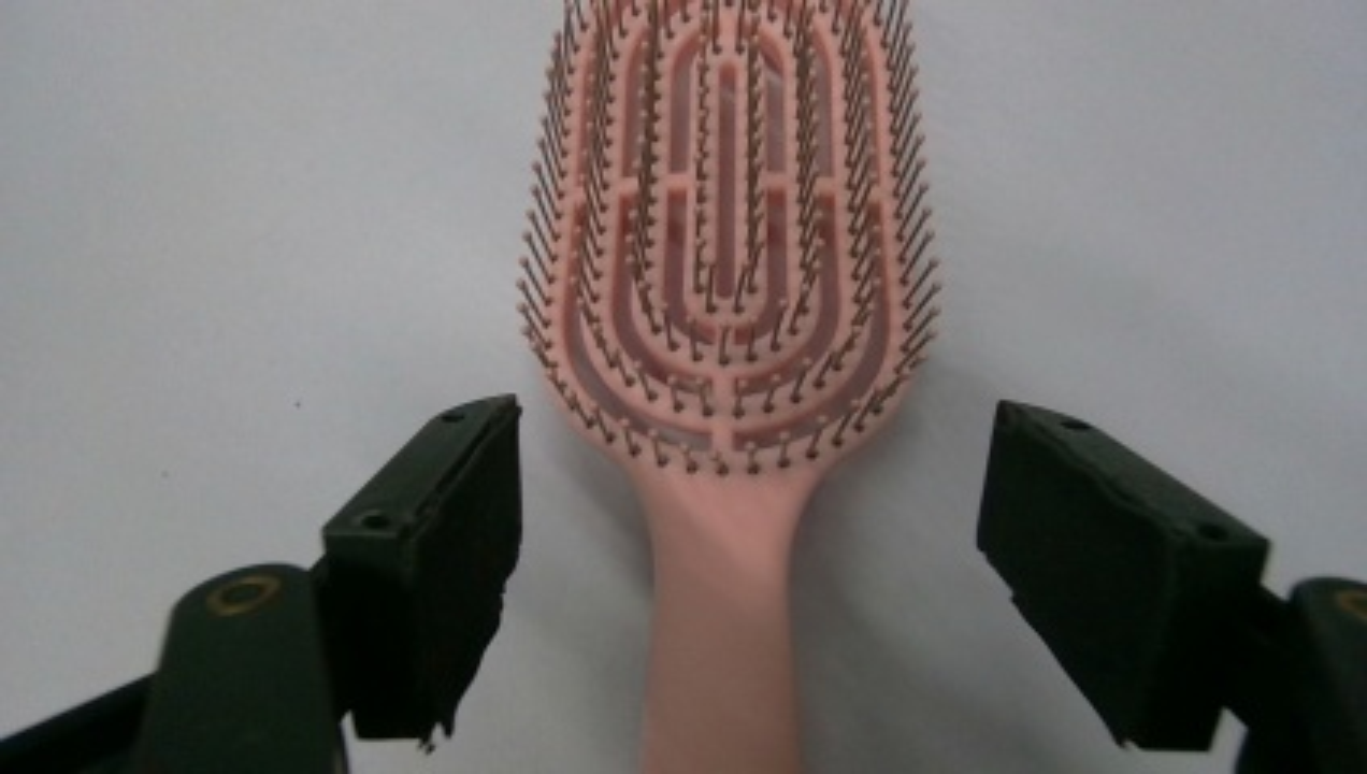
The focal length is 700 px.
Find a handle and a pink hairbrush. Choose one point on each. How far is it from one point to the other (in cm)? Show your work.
Handle: at (720, 730), depth ~ 8.9 cm
Pink hairbrush: at (727, 285), depth ~ 12.4 cm
Offset in the image plane ~ 6.2 cm
Depth offset = 12.4 - 8.9 = 3.5 cm
Distance = sqrt(offset in the image plane**2 + depth offset**2) = sqrt(6.2**2 + 3.5**2) = 7.1 cm
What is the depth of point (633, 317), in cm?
12.3
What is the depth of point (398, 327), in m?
0.14
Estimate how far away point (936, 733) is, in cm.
11.4
